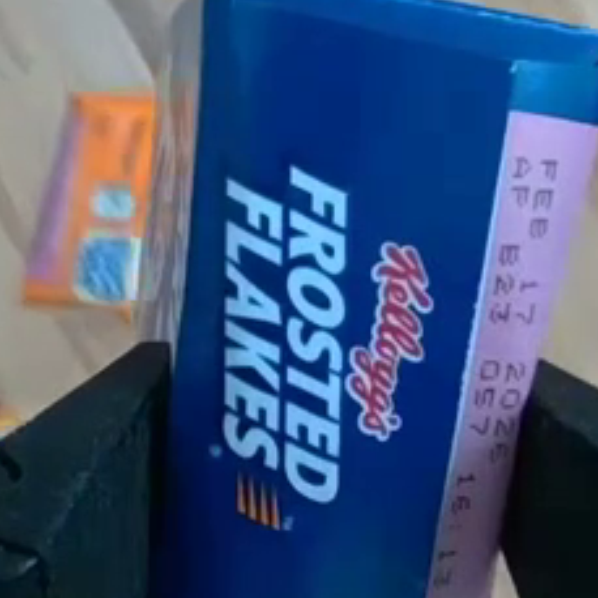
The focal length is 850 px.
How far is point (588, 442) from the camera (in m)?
0.075
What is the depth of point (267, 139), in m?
0.084
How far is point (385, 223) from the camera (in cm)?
8.4
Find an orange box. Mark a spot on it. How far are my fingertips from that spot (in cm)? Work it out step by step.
Where the fingertips would meet: at (337, 374), depth ≈ 10.9 cm
Orange box: at (87, 241), depth ≈ 26.4 cm
Forward = object depth − fingertip depth = 26.4 − 10.9 = 15.5 cm
Right of the fingertips ≈ -6.2 cm
Down from the fingertips ≈ -1.5 cm
Total distance = √(forward² + right² + down²) = √(15.5² + (-6.2)² + (-1.5)²) = 16.8 cm
